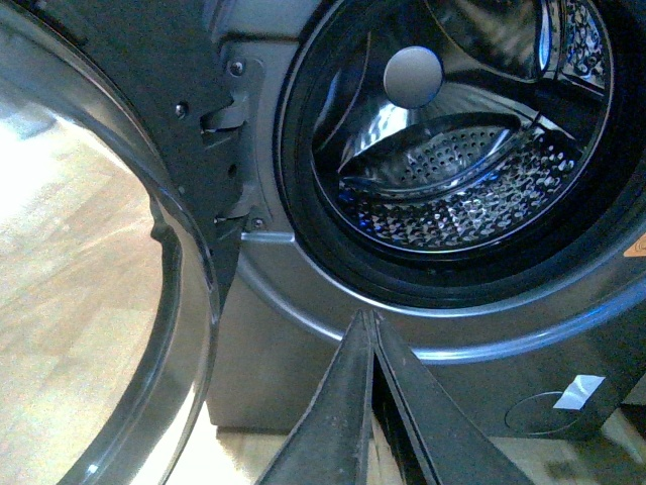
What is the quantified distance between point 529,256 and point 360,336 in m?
0.468

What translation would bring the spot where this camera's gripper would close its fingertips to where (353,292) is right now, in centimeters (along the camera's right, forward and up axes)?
(2.5, 35.8, -3.2)

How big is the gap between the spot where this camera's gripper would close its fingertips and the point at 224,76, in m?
0.248

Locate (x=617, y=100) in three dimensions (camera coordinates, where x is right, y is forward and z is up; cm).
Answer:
(28.6, 38.7, 14.3)

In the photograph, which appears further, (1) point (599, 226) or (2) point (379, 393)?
(1) point (599, 226)

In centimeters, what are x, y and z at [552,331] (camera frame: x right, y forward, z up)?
(27.3, 47.5, -9.9)

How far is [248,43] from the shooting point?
0.306 meters

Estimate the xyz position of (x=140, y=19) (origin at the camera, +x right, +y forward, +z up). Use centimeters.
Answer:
(-9.8, 21.5, 12.3)

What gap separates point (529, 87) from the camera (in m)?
0.741

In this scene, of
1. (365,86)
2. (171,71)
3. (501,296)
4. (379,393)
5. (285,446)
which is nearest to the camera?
(285,446)

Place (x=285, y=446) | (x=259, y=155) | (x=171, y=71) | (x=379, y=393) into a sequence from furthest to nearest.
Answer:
(x=259, y=155)
(x=171, y=71)
(x=379, y=393)
(x=285, y=446)

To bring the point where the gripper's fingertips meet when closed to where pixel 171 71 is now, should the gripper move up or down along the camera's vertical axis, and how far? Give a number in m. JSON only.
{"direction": "up", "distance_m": 0.125}

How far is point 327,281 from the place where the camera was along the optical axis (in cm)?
44.8

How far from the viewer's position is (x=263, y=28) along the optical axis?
29.9cm

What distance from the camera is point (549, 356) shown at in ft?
1.678

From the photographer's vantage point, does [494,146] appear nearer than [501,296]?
No

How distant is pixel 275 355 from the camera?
51.0cm

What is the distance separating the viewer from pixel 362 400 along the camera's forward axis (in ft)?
0.228

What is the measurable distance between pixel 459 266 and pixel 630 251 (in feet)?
0.575

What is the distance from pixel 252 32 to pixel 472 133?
1.943ft

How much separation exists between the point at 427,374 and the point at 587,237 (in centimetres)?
43.9

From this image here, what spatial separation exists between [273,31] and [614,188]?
36.7 cm

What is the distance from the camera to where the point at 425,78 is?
0.757 meters

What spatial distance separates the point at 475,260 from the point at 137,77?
0.429 m

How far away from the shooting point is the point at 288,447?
60 mm

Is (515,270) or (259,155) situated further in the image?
(515,270)

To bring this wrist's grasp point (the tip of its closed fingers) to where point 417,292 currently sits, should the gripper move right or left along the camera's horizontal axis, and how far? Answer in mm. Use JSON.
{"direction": "right", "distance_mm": 100}
